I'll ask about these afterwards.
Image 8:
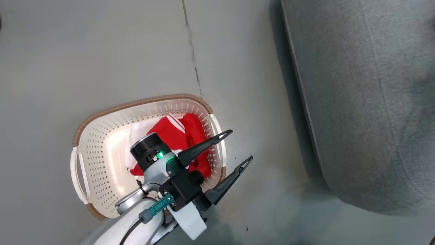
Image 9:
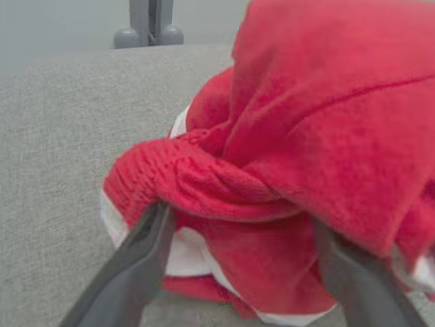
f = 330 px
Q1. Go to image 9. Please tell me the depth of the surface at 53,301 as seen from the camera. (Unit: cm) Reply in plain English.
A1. Its depth is about 13.6 centimetres.

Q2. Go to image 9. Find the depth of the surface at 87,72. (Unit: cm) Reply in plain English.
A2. The surface at 87,72 sits about 23.5 centimetres away.

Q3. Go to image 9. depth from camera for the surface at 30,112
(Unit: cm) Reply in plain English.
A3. Estimated at 20.4 centimetres.

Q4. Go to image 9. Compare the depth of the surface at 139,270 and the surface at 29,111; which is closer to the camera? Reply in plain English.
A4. The surface at 139,270 is closer to the camera.

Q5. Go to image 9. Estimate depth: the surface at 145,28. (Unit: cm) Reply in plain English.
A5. Its depth is about 54.3 centimetres.

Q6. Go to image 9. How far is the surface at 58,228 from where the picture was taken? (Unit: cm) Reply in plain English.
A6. About 15.5 centimetres from the camera.

